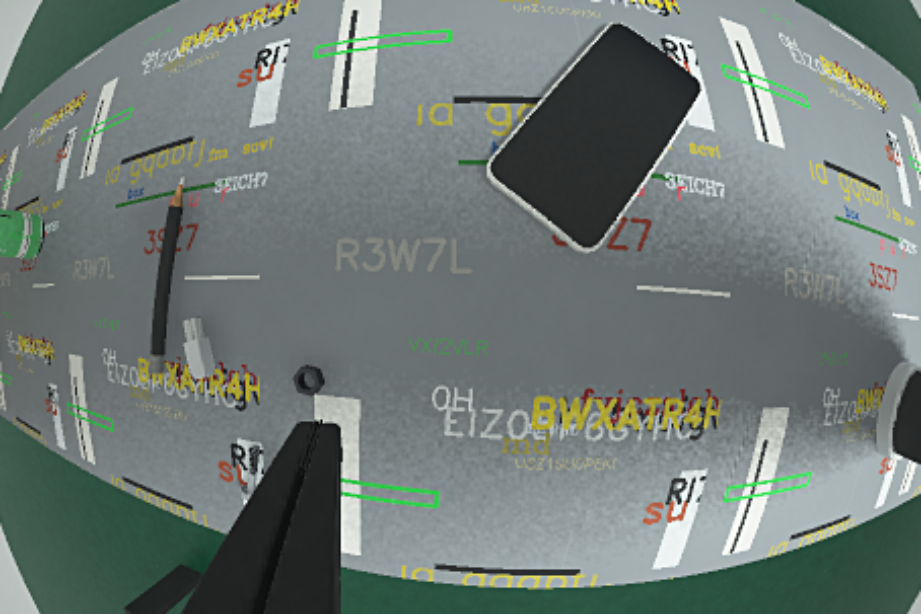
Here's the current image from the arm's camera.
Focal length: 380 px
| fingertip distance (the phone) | 0.205 metres |
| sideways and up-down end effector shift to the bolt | 0.080 metres to the left; 0.112 metres down |
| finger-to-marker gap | 0.213 metres |
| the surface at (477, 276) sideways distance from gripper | 0.062 metres to the right |
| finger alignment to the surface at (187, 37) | 0.183 metres to the left; 0.227 metres up |
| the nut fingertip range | 0.127 metres |
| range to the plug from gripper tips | 0.171 metres |
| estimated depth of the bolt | 0.231 metres |
